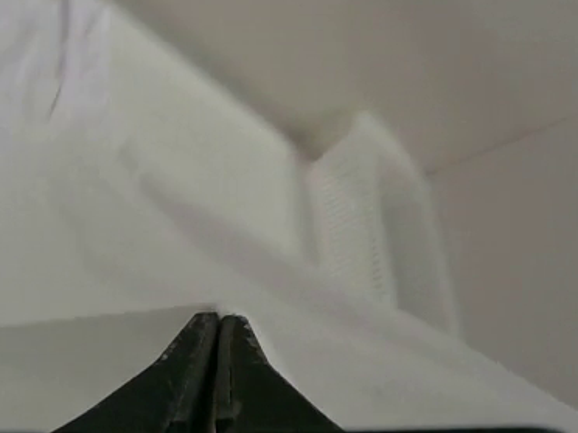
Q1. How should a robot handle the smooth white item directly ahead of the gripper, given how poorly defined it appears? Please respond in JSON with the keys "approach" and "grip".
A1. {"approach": "Move slowly and obtain a clearer view before making contact", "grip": "Close gently at an exposed edge, since the material cannot be identified with certainty"}

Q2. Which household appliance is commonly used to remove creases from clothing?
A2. An iron.

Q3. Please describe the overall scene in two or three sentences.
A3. The photograph is blurry and is dominated by pale, whitish surfaces, with a white item that has a finely textured side near the centre right. A plain, pale background lies beyond it. Dark gripper fingers enter the view from below.

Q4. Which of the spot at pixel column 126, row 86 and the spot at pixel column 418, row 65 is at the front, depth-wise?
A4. The spot at pixel column 126, row 86

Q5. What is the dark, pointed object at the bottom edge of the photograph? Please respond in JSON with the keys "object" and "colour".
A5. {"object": "the robot or hand-held gripper's fingers", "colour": "black"}

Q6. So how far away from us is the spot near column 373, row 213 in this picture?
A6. 1030 mm

